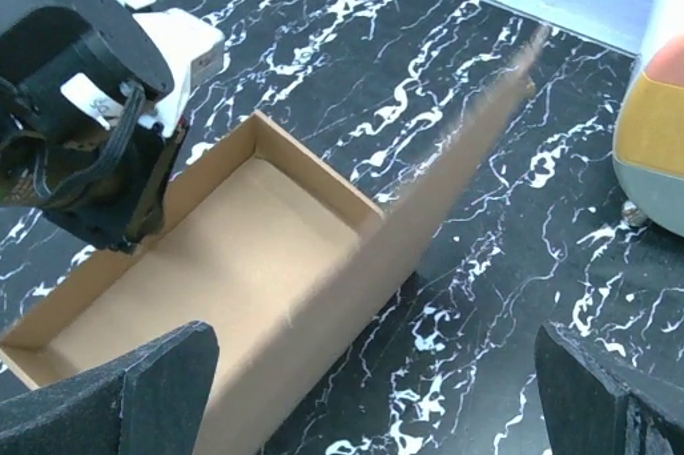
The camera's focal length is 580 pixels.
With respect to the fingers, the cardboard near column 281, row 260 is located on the left.
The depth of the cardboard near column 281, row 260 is 498 mm.
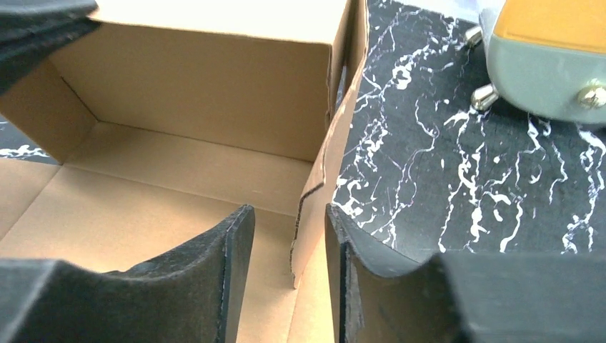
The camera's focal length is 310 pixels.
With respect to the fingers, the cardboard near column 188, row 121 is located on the left.
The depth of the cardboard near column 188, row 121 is 280 mm.
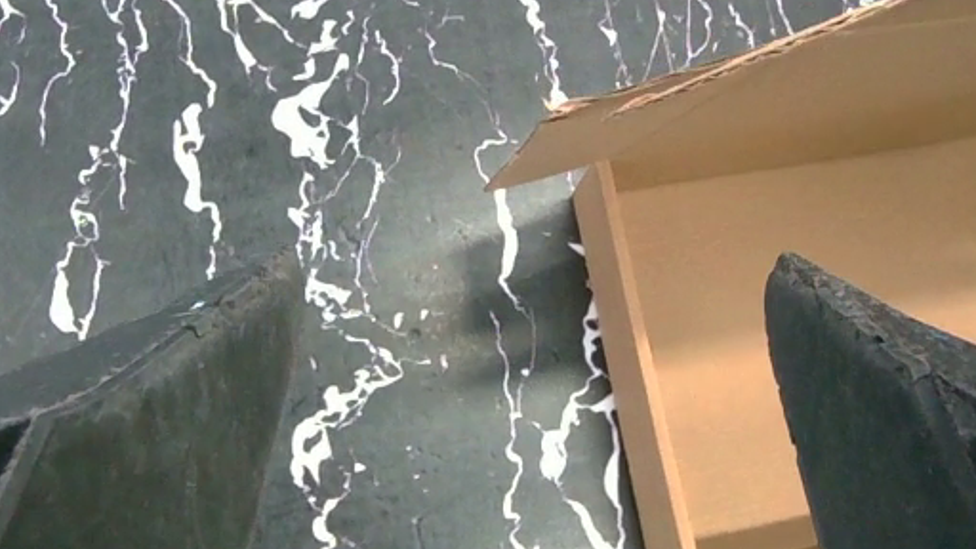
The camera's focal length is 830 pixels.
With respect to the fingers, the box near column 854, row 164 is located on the right.
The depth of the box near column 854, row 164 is 430 mm.
